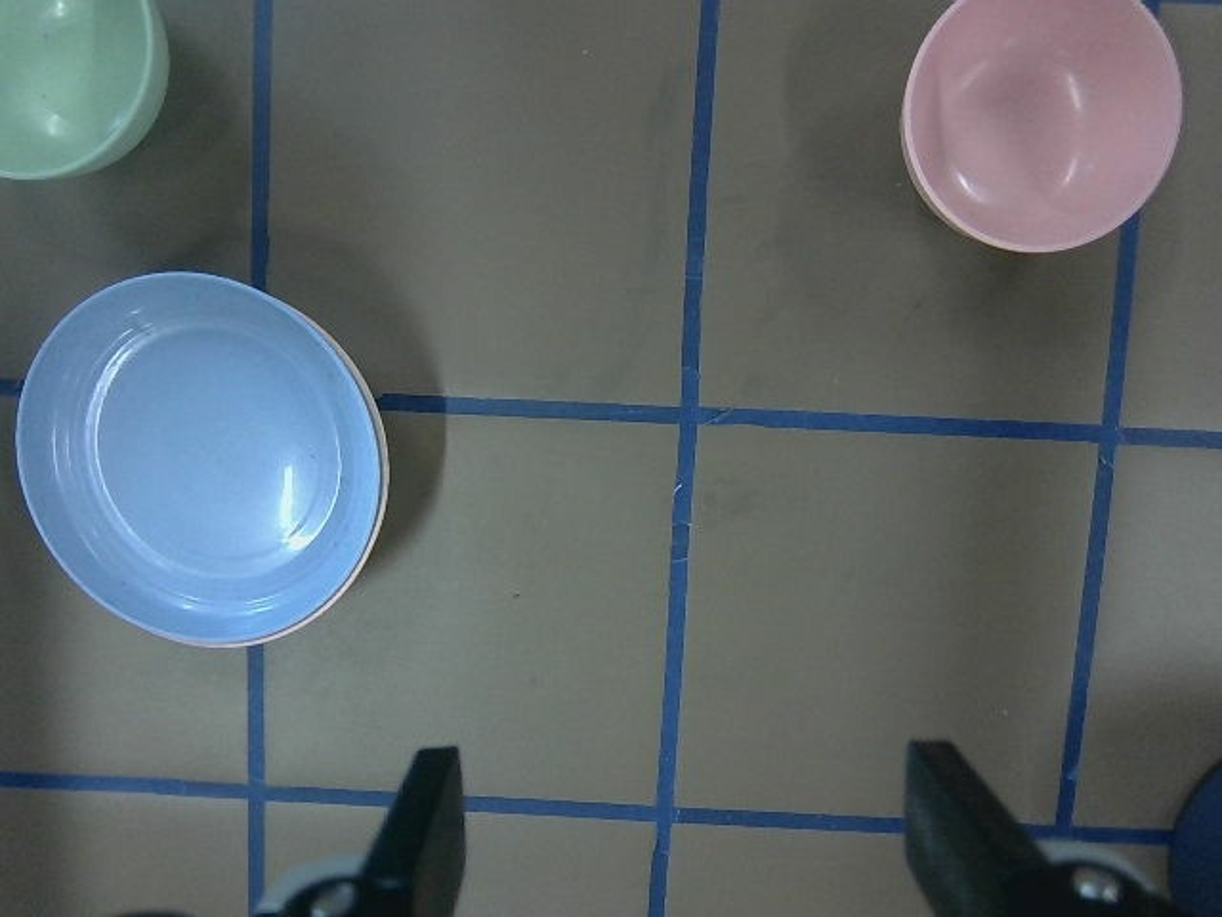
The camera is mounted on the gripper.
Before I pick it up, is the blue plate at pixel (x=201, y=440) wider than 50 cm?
no

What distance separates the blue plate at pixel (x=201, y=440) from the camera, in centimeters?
It's about 50.3 cm away.

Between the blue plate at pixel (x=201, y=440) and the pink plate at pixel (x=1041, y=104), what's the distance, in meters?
0.495 m

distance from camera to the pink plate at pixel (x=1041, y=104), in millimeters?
Roughly 471 mm.

